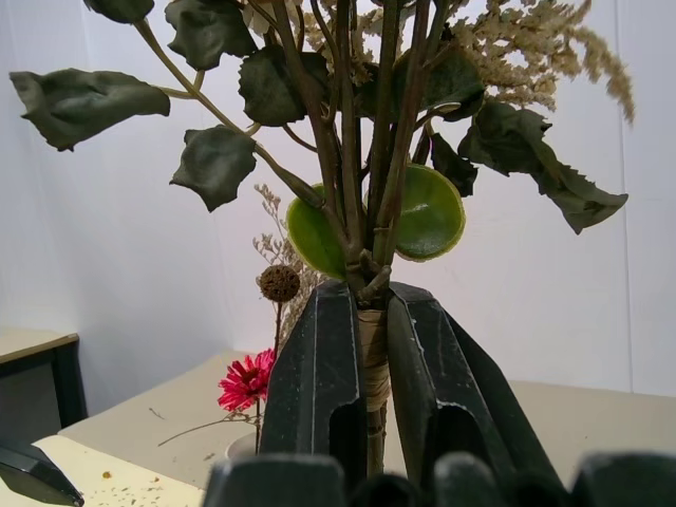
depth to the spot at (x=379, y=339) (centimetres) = 9.9
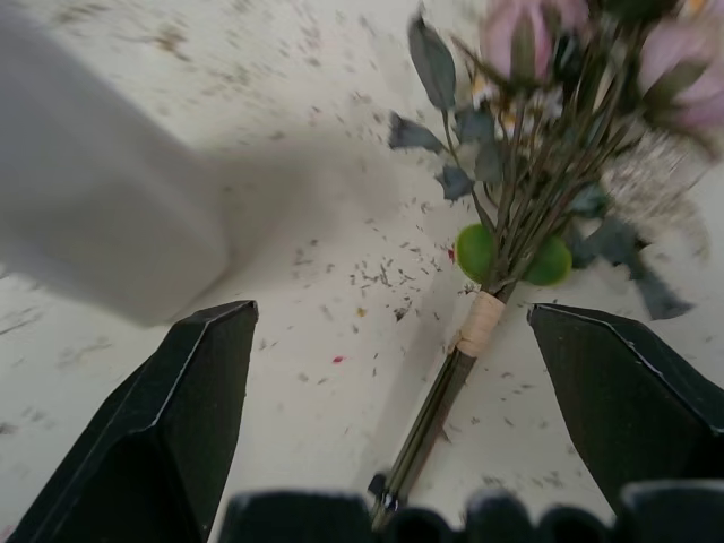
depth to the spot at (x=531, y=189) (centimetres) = 17.5
